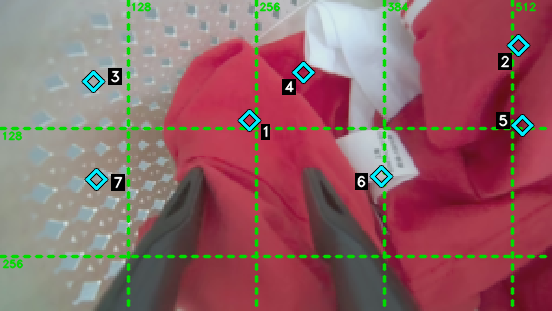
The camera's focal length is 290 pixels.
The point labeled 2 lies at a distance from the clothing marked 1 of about 8.7 centimeters.
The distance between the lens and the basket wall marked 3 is 9.4 centimeters.
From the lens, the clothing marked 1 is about 11.2 centimeters away.
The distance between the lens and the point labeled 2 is 7.9 centimeters.
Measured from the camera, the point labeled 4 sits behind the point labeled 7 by 3.1 centimeters.
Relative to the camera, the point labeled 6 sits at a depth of 12.0 centimeters.
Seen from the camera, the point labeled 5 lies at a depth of 8.7 centimeters.
